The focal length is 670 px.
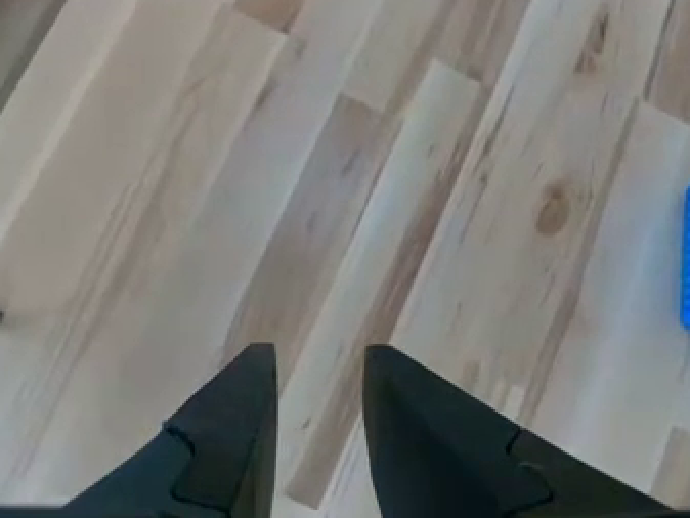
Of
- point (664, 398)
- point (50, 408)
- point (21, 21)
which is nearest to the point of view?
point (21, 21)

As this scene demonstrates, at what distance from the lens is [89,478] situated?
345 millimetres

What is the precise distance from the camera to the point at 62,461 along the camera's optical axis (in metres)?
0.343

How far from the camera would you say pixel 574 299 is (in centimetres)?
43.1

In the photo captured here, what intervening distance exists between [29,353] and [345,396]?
7.05 inches

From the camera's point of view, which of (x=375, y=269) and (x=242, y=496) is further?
(x=375, y=269)

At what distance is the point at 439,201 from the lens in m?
0.420

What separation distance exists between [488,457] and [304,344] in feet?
1.048

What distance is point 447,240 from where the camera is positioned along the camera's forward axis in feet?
1.367

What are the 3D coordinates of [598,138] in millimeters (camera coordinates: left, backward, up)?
(-164, -454, 79)

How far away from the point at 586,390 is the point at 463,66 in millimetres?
217

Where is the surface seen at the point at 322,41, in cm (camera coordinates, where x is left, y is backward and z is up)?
(1.5, -41.8, 13.6)

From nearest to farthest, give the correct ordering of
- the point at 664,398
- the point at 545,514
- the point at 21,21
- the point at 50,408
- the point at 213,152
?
the point at 545,514, the point at 21,21, the point at 50,408, the point at 213,152, the point at 664,398

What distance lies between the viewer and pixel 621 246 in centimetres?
44.5

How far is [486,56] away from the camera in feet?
1.455

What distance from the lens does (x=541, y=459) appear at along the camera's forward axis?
0.070 meters

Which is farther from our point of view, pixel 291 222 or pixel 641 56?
pixel 641 56

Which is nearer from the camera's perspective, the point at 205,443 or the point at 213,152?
the point at 205,443

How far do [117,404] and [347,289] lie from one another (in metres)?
0.147

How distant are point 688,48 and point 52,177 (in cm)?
43.1

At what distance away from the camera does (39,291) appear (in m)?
0.353

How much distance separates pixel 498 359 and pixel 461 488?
14.00 inches

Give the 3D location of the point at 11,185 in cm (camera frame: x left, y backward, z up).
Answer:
(19.0, -35.8, 4.2)
